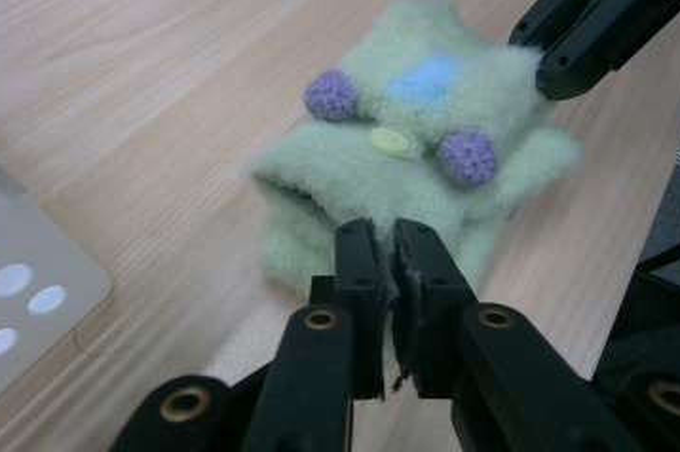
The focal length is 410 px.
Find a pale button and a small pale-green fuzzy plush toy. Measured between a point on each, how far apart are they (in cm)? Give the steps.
Pale button: at (390, 143), depth: about 11.4 cm
Small pale-green fuzzy plush toy: at (428, 147), depth: about 11.6 cm
Gap in the image plane: about 1.1 cm
Depth gap = 11.6 - 11.4 = 0.2 cm
Total distance = sqrt(gap in the image plane^2 + depth gap^2) = sqrt(1.1^2 + 0.2^2) = 1.1 cm
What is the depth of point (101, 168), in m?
0.163
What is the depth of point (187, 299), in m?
0.136
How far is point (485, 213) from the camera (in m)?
0.107
